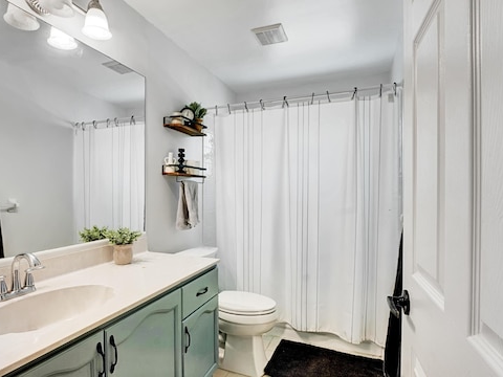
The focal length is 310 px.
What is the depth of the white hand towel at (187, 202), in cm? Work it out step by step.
Endpoints: (186, 180), (186, 229)
Physical span ≈ 38.5 cm
Apparent span = 229 - 180 = 49 px
Depth = focal length × physical span / apparent span = 310 × 38.5 / 49 = 243.6 cm
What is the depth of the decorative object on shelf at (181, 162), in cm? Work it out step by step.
Endpoints: (181, 148), (181, 173)
Physical span ≈ 19.1 cm
Apparent span = 173 - 148 = 25 px
Depth = focal length × physical span / apparent span = 310 × 19.1 / 25 = 236.8 cm
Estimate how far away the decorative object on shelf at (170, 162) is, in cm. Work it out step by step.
Endpoints: (169, 151), (170, 173)
Physical span ≈ 15.8 cm
Apparent span = √((170 - 169)² + (173 - 151)²) = 22 px
Depth = focal length × physical span / apparent span = 310 × 15.8 / 22 = 222.6 cm
